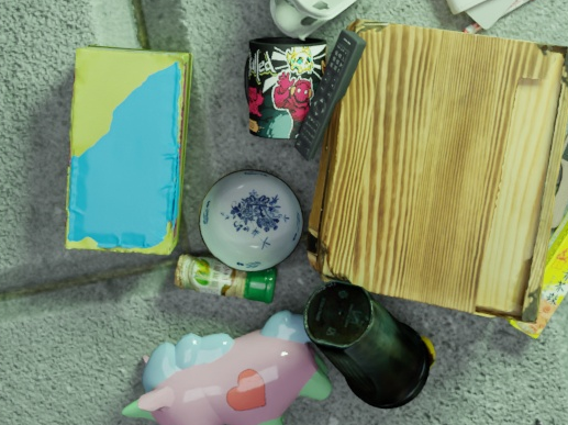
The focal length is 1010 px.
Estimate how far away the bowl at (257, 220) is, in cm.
111.5
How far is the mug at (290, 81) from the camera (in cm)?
107.9
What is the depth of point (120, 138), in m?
1.056
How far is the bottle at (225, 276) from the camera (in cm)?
112.2
